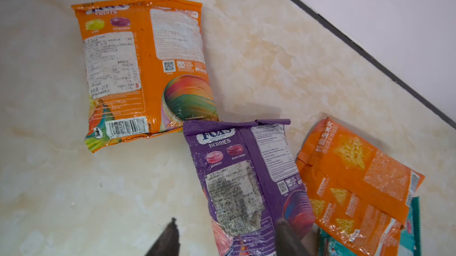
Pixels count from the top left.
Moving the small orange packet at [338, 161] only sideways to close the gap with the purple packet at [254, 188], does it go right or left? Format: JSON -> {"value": "left"}
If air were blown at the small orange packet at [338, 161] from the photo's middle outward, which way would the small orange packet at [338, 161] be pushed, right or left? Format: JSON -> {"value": "right"}
